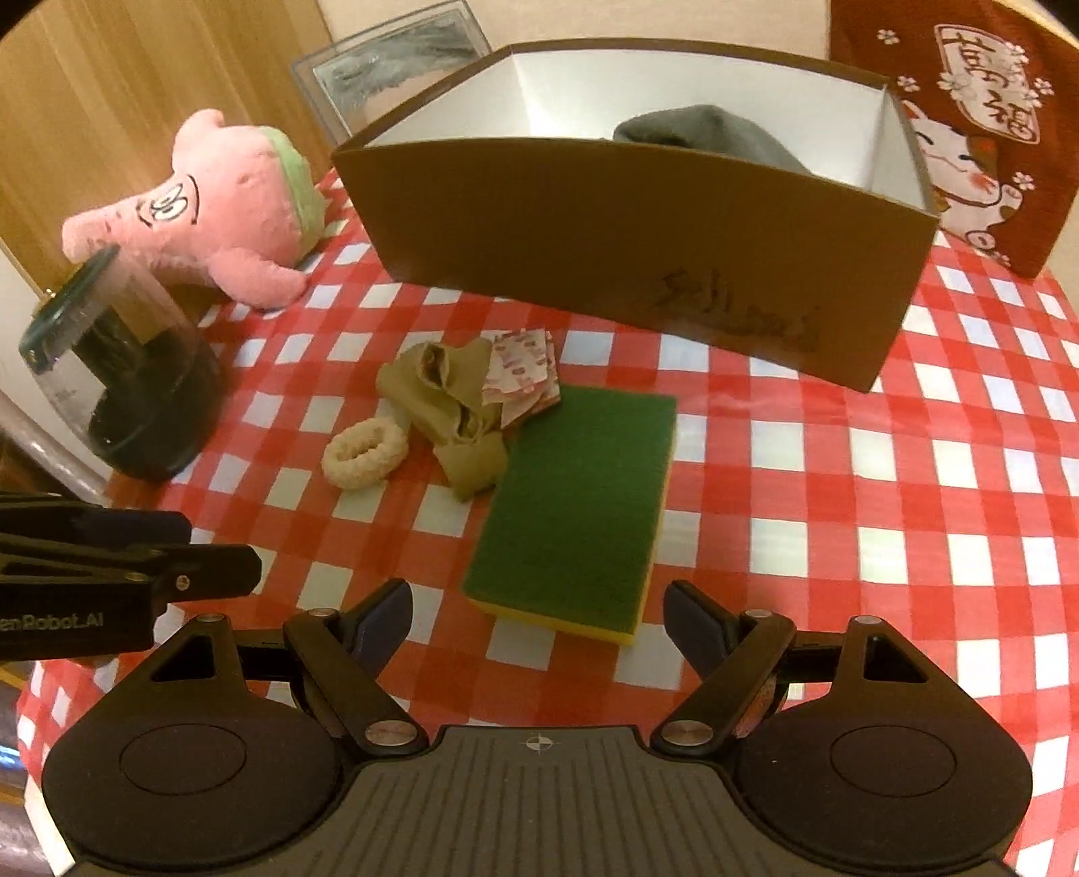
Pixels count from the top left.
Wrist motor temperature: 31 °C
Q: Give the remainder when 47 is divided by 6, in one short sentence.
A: The remainder is 5.
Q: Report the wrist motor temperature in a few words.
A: 31 °C
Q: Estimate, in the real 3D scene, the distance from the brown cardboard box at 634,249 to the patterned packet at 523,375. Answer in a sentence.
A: distance from the brown cardboard box at 634,249 to the patterned packet at 523,375 is roughly 8.8 cm
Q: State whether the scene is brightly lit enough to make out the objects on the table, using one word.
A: Yes
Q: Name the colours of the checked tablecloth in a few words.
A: Red and white
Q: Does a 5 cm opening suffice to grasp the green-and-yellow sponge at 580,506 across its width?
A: Nope
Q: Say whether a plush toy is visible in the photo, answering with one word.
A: Yes
